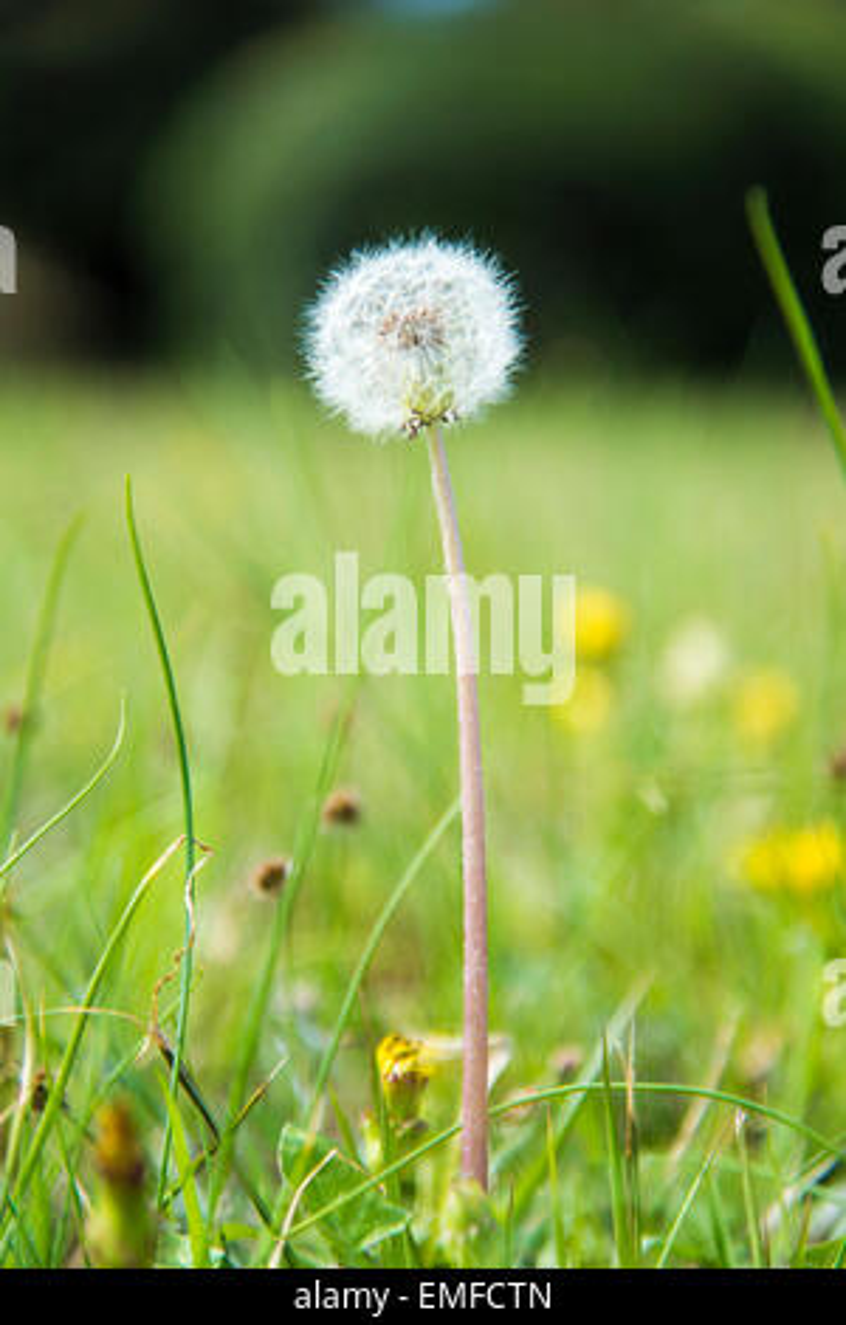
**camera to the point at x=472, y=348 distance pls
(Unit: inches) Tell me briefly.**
Looks like 15.5 inches.

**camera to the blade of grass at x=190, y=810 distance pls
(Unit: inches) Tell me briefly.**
Looks like 15.8 inches.

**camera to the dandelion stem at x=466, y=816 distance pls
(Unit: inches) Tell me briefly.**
Looks like 14.9 inches.

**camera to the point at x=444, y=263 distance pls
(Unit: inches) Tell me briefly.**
Looks like 16.0 inches.

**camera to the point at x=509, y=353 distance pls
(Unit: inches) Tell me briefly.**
Looks like 15.7 inches.

